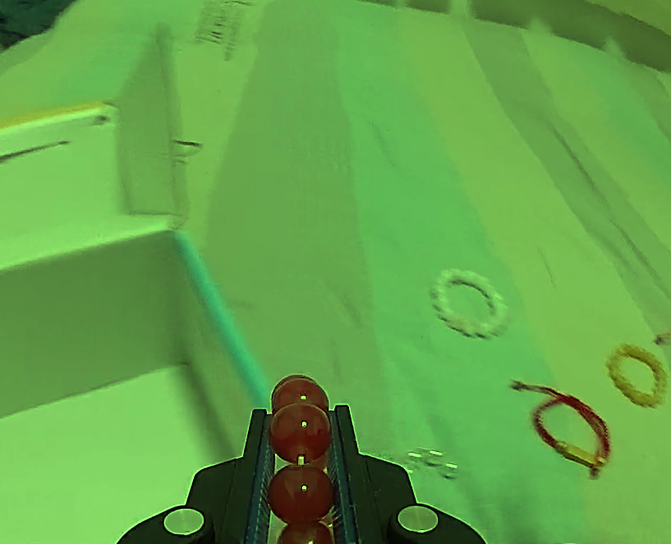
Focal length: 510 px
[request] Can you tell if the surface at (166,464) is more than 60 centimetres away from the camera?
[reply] No
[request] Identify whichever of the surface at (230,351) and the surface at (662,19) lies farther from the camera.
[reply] surface at (662,19)
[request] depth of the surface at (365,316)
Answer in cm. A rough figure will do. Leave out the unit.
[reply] 40
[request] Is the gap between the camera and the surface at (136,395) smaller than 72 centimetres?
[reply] Yes
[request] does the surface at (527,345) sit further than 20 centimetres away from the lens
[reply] Yes
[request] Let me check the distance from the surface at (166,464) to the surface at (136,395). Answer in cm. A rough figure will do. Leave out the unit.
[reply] 6
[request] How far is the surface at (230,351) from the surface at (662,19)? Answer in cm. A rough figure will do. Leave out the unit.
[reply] 143
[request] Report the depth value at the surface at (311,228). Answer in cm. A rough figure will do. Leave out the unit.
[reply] 48
